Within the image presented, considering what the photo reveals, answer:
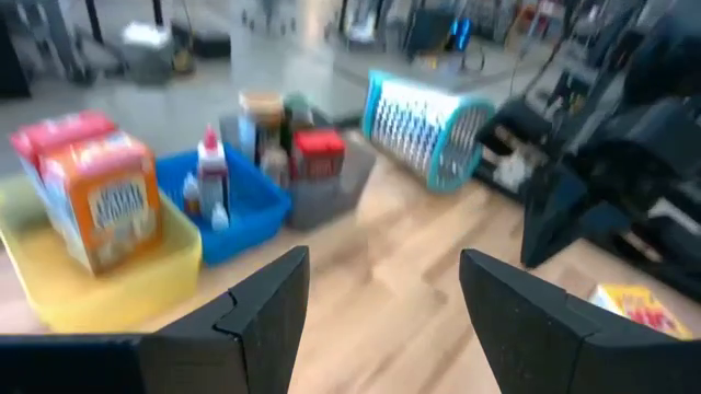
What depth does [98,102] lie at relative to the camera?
86.55 inches

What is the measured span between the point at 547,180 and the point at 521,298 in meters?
0.244

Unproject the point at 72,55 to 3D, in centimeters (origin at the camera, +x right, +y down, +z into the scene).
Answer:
(-187.7, -96.8, 234.6)

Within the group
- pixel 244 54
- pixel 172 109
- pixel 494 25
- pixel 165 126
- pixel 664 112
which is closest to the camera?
pixel 664 112

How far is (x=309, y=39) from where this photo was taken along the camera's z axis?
4.116 meters

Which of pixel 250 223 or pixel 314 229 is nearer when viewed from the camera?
pixel 250 223

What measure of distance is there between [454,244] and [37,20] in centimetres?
292.1

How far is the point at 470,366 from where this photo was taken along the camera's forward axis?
13.79 inches

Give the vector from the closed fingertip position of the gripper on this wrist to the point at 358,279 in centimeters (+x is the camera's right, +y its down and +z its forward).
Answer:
(-0.4, 7.3, 30.2)

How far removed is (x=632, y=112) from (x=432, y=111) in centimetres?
29.8

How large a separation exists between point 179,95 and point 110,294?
2.557m

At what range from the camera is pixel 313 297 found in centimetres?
38.0

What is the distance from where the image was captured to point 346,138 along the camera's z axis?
0.506 m

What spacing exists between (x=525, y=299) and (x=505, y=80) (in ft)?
15.213

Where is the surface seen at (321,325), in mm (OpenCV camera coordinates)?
(-32, 126, 355)

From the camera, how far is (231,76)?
288.9cm

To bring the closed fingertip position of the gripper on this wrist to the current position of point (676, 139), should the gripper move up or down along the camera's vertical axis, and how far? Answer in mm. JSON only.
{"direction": "up", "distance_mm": 58}

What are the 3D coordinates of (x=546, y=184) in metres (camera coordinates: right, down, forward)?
(0.156, -0.013, 0.287)

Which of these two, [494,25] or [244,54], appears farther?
[494,25]

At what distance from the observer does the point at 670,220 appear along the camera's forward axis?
0.267m

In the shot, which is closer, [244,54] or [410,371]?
[410,371]

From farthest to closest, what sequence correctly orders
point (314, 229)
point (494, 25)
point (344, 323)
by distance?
point (494, 25), point (314, 229), point (344, 323)

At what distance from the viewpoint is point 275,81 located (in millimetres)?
2980

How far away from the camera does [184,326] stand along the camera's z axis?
60 mm

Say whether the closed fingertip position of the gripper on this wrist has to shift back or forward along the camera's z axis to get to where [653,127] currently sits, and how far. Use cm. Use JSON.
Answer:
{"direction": "forward", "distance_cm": 12.0}

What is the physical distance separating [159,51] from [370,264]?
10.414 feet

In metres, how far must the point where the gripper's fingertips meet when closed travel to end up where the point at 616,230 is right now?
0.243
